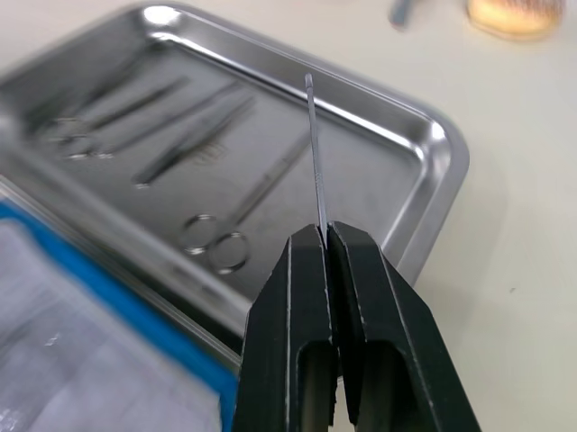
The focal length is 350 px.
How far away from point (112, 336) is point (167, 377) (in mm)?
35

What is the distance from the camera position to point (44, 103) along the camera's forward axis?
0.838 feet

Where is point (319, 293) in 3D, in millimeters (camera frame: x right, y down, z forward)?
(6, 15, 63)

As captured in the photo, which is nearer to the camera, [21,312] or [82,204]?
[21,312]

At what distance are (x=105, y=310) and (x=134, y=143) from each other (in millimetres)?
127

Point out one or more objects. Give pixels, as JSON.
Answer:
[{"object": "thin silver needle-like instrument", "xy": [315, 154]}]

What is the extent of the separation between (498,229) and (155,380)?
223 mm

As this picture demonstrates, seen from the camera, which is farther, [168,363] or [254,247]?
[254,247]

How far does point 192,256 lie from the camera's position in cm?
20.4

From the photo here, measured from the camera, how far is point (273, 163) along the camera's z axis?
25.5 cm

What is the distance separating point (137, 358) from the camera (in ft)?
0.546

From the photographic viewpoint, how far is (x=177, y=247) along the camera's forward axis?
20.6cm

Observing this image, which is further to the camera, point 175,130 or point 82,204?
point 175,130

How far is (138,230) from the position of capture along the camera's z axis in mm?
209

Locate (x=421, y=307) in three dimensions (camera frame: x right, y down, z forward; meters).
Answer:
(0.024, 0.017, 0.063)

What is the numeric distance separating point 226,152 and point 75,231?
4.34 inches

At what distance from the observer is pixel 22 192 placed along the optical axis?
22.0 centimetres

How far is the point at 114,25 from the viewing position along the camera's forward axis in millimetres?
290
